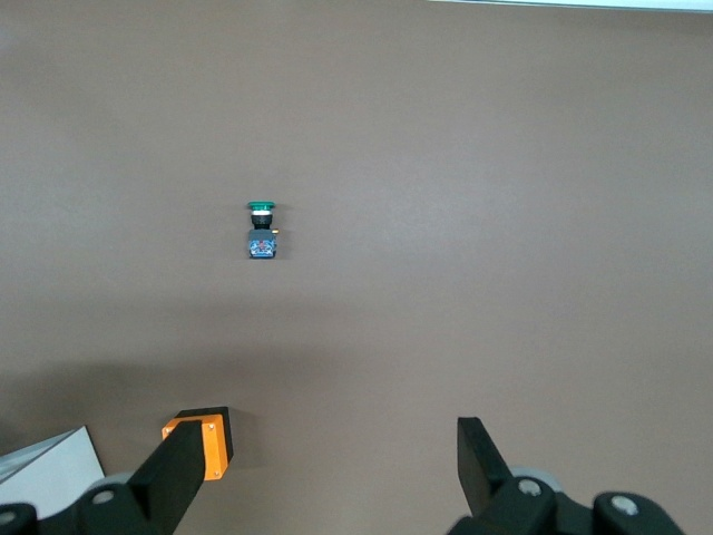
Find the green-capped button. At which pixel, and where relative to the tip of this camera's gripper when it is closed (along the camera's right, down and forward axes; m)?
(260, 231), offset (-0.128, -0.113, 0.439)

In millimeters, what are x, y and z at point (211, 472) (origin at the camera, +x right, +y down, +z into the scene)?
(-199, 273, 576)

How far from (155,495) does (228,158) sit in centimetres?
56.4

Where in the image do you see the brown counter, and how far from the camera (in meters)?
(500, 223), 0.633 meters

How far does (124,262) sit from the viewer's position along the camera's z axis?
622 mm

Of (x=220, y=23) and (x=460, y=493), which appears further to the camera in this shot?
(x=460, y=493)

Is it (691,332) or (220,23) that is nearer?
(220,23)

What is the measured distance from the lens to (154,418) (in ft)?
2.089

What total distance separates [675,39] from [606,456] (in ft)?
2.058

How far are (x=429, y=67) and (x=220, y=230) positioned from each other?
15.03 inches

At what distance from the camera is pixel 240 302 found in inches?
24.81

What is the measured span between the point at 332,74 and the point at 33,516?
2.014ft

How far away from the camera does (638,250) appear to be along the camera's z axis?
639mm

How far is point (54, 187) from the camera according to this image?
2.009 feet

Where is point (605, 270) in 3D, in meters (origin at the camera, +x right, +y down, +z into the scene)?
(0.368, 0.002, 0.640)

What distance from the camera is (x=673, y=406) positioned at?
655 millimetres

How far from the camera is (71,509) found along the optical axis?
10.2 centimetres

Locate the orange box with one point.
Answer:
(208, 441)

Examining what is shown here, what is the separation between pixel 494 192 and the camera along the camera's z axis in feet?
2.065
